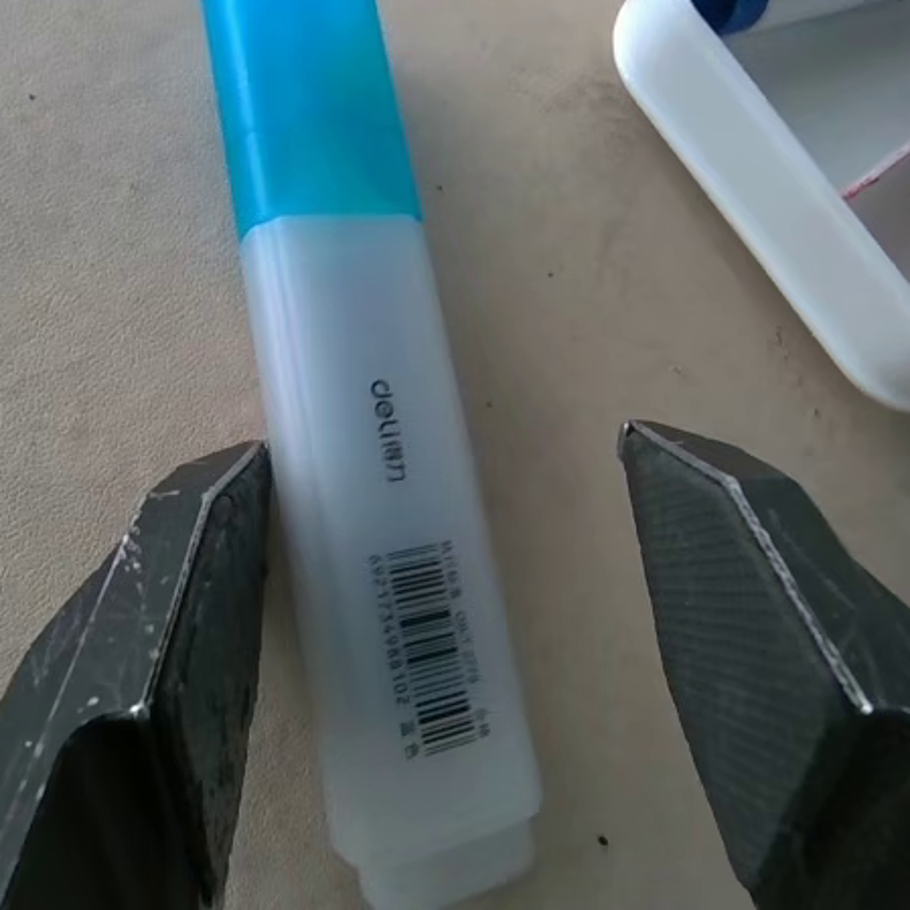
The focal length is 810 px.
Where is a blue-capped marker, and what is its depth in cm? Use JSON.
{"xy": [355, 444], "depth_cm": 9.6}
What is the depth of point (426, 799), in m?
0.09
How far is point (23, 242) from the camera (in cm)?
10.7
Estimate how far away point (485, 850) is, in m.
0.09
